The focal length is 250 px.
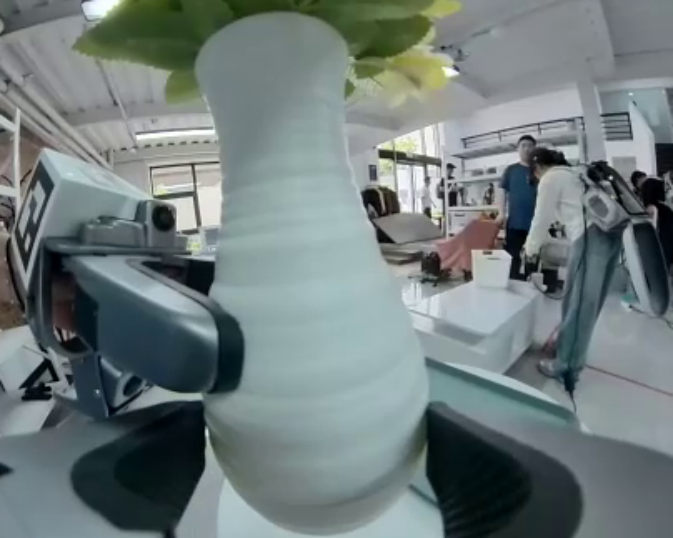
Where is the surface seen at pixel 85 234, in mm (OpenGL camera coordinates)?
(-123, 19, -89)

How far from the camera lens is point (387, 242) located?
5490mm

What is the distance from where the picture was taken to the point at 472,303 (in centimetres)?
136.7

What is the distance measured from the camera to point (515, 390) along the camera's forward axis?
1.129 feet

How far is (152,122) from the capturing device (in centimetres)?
299.7

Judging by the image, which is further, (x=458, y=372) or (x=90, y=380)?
(x=458, y=372)

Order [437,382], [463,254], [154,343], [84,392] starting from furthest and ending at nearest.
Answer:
[463,254]
[437,382]
[84,392]
[154,343]

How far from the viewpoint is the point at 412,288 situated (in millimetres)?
3179

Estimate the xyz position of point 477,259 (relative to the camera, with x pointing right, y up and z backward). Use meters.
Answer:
(0.996, 0.076, -1.688)

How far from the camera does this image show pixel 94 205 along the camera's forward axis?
3.92 inches

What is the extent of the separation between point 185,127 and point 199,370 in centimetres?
488.7

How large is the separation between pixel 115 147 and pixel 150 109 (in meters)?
1.84

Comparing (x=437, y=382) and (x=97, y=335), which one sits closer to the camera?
(x=97, y=335)

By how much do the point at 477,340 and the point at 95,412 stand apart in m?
1.35

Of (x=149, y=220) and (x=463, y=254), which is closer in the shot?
(x=149, y=220)

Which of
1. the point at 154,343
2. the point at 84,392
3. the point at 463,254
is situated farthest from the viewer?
the point at 463,254

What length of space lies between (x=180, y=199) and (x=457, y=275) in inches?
205.82

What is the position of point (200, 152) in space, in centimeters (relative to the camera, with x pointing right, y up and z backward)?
(-269.3, 240.7, -441.6)

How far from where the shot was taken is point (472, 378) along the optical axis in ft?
1.31

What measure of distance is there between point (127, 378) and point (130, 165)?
572.5cm

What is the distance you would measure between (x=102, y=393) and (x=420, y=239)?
589.7cm

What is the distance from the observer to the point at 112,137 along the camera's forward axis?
3012 millimetres

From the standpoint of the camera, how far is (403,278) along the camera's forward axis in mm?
3652
